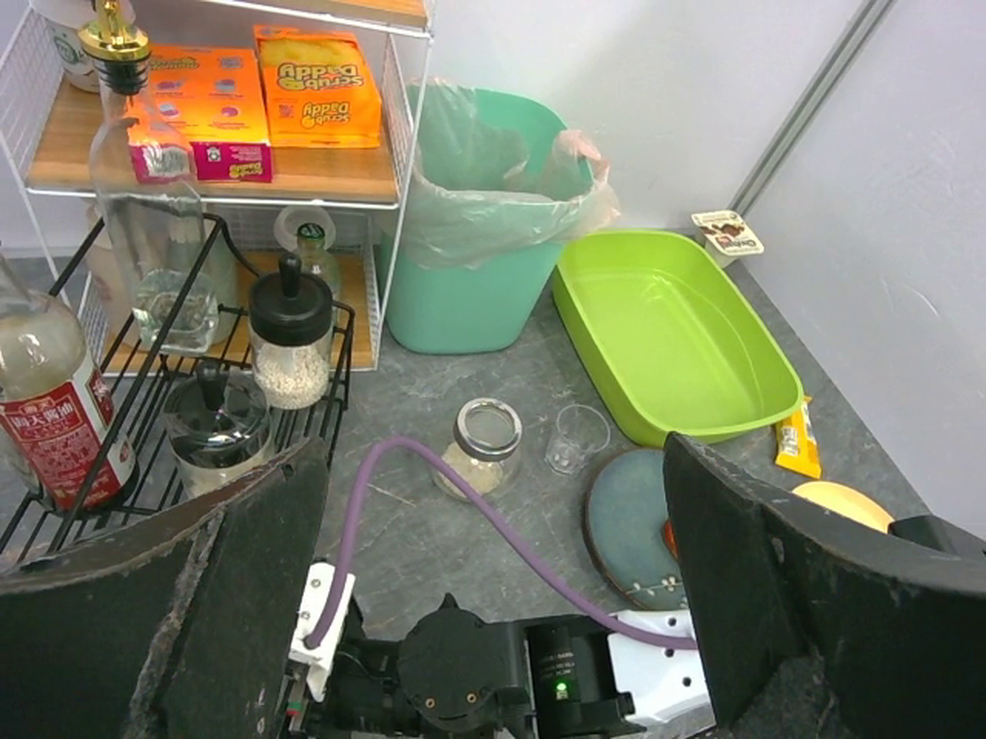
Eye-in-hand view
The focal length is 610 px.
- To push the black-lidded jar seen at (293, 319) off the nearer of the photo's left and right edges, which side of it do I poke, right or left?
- Right
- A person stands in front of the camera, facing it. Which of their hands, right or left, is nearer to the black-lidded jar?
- Right
